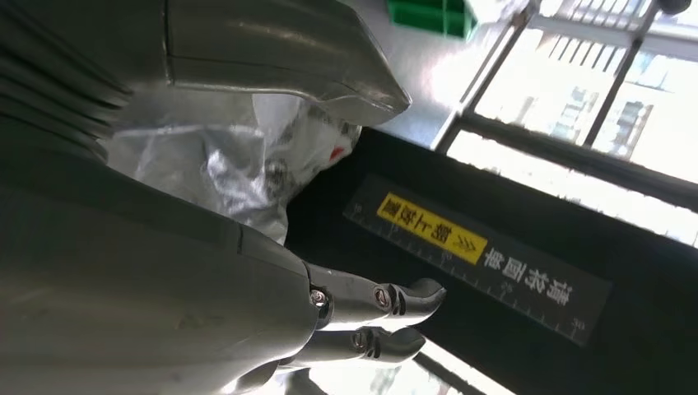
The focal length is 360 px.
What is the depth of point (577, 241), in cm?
25.6
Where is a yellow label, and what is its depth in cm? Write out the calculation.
Location: (449, 236)
Edge pixels: (381, 202), (482, 252)
Apparent span = √((482 - 381)² + (252 - 202)²) = 113 px
Actual span ≈ 9.0 cm
Depth = focal length · actual span / apparent span = 360 · 9.0 / 113 = 28.7 cm
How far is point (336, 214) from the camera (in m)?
0.314
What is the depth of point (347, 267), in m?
0.293
